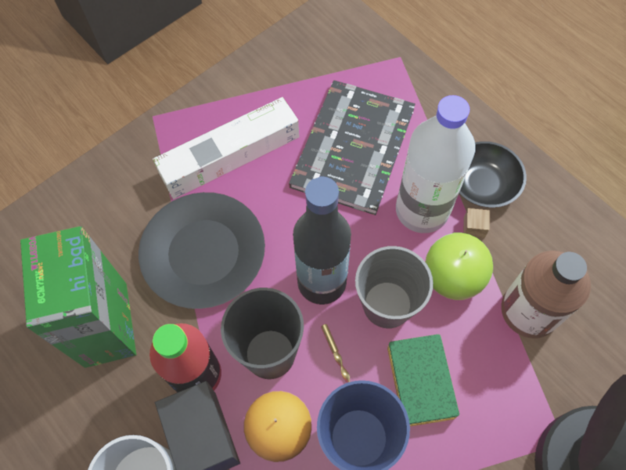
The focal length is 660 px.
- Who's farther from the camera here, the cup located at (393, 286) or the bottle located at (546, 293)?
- The cup is further.
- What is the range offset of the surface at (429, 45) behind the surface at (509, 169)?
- My estimate is 47.7in.
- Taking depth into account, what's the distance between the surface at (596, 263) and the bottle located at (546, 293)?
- Roughly 6.8in in a straight line.
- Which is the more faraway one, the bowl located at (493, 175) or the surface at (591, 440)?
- The bowl located at (493, 175) sits farther back.
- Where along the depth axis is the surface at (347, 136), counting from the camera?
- Close to 34.3in.
